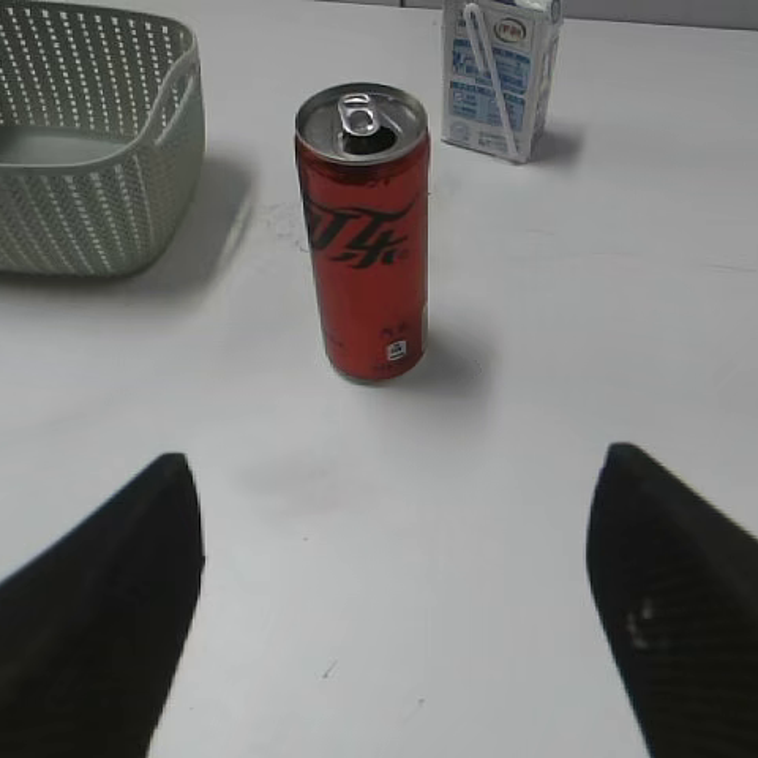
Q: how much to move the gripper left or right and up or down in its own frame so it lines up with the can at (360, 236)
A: Left 12 millimetres, down 23 millimetres.
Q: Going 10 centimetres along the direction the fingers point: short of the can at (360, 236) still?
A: Yes.
